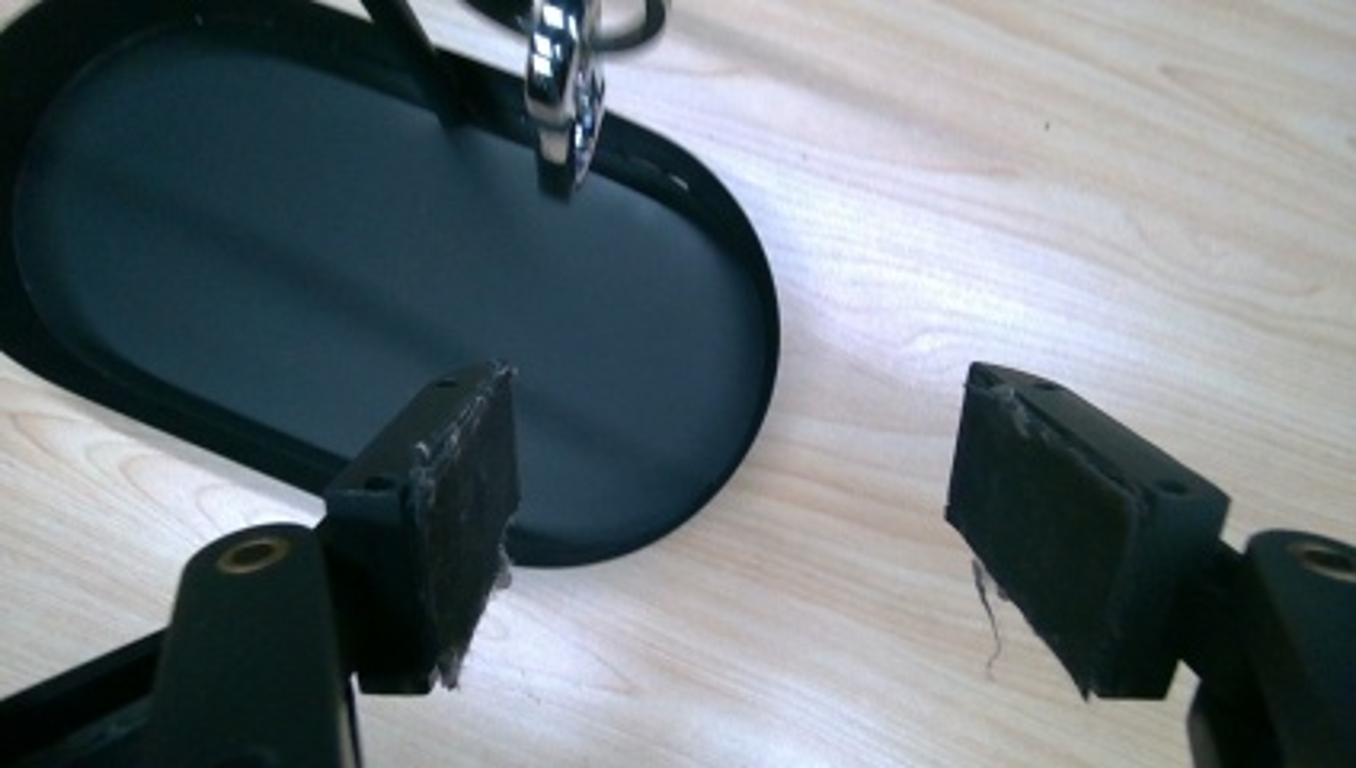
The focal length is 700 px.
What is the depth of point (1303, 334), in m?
0.260
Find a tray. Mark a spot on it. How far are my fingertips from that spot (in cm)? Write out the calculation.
Where the fingertips would meet: at (731, 424), depth ≈ 11.2 cm
Tray: at (743, 398), depth ≈ 25.4 cm
Ahead = object depth − fingertip depth = 25.4 − 11.2 = 14.2 cm
Right of the fingertips ≈ 1.5 cm
Down from the fingertips ≈ -0.1 cm
Straight-line distance = √(ahead² + right² + down²) = √(14.2² + 1.5² + (-0.1)²) = 14.3 cm
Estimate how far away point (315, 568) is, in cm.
6.5
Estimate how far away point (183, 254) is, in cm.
26.0
